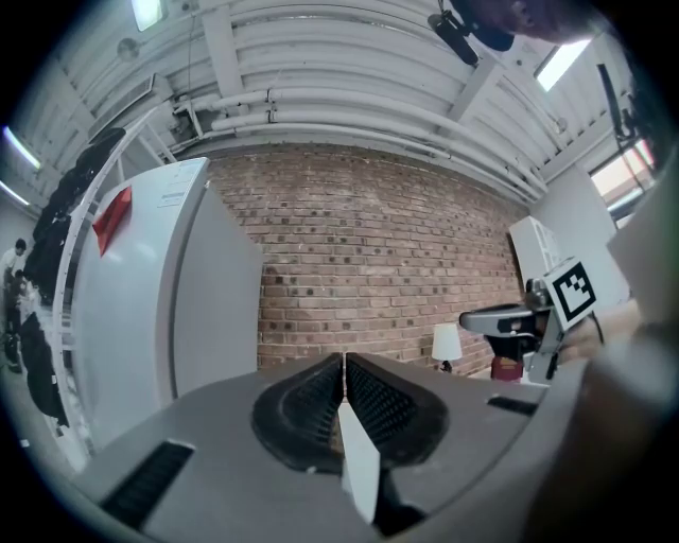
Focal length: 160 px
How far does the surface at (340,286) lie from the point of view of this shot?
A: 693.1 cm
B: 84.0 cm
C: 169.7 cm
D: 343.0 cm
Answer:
B: 84.0 cm
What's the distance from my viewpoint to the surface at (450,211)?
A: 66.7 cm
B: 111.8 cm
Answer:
B: 111.8 cm
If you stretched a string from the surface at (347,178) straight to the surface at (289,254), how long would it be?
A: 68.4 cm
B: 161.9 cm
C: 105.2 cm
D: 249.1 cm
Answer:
A: 68.4 cm
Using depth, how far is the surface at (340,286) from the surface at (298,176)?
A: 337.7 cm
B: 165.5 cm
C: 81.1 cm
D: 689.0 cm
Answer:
C: 81.1 cm
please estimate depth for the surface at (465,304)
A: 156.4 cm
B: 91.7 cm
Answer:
B: 91.7 cm
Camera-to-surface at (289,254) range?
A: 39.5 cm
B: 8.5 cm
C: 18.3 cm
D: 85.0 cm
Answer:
D: 85.0 cm
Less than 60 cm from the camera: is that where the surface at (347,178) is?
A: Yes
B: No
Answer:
B: No
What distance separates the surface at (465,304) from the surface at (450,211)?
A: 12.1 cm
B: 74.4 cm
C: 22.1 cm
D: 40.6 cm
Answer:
B: 74.4 cm
